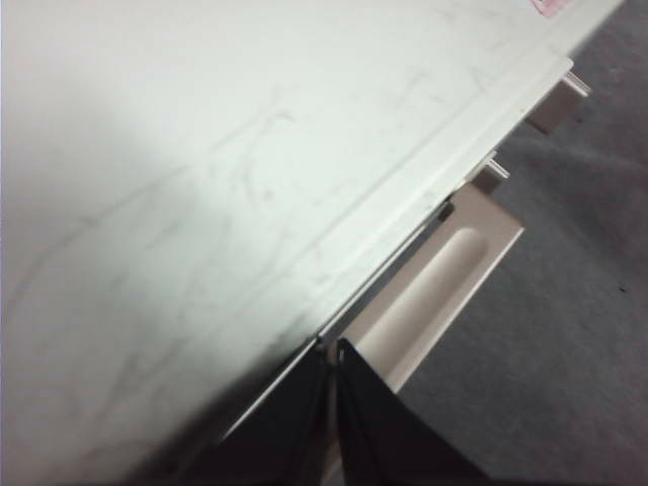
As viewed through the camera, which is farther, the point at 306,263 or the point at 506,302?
the point at 506,302

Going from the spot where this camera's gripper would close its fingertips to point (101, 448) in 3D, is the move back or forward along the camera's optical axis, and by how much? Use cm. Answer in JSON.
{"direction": "back", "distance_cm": 2.1}

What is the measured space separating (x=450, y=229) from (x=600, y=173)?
36.9cm

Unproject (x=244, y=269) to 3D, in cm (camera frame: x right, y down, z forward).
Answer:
(-2.3, 0.7, 12.2)

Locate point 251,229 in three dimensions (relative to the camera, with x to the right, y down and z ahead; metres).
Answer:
(-0.022, -0.004, 0.127)

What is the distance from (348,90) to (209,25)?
50mm

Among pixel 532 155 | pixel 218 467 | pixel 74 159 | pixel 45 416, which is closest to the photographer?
pixel 218 467

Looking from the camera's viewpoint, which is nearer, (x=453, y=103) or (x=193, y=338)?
(x=193, y=338)

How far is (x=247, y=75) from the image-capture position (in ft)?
0.484

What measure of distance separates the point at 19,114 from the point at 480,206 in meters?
0.143

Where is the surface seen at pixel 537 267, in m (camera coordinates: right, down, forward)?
(0.171, 0.020, 0.385)

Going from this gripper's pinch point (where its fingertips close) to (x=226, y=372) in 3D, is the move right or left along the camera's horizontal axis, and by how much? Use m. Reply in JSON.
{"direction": "left", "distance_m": 0.027}

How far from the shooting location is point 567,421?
1.095 ft

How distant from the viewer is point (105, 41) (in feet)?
0.464

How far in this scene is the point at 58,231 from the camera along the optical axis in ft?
0.383

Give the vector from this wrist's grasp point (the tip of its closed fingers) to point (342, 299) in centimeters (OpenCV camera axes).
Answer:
(0.2, -1.4, 0.3)

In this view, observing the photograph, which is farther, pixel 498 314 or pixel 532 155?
pixel 532 155

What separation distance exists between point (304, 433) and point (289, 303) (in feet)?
0.145

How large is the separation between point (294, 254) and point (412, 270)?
0.131 ft

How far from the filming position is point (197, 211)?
0.126 m

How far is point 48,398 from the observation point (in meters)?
0.103

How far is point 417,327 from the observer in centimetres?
13.6

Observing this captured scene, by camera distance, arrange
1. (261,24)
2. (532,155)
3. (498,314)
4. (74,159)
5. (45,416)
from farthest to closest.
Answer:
(532,155) → (498,314) → (261,24) → (74,159) → (45,416)

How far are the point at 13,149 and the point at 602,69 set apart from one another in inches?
22.56

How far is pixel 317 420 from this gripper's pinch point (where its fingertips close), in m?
0.027

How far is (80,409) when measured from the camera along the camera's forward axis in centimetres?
10.3

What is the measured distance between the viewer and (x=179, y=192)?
0.417ft
